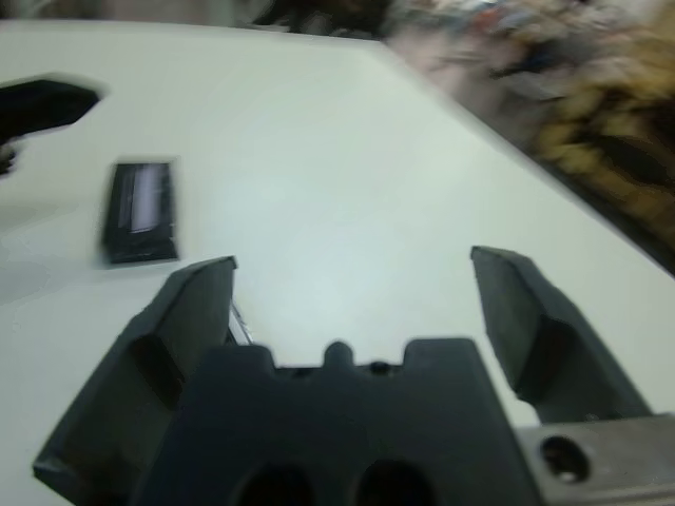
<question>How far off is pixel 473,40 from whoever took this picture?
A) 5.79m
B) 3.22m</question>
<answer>B</answer>
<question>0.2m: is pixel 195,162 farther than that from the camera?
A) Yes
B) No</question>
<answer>A</answer>
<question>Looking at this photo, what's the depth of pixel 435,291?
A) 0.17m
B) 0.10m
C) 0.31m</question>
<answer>C</answer>
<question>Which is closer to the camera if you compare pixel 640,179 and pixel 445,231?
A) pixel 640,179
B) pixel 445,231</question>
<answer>B</answer>
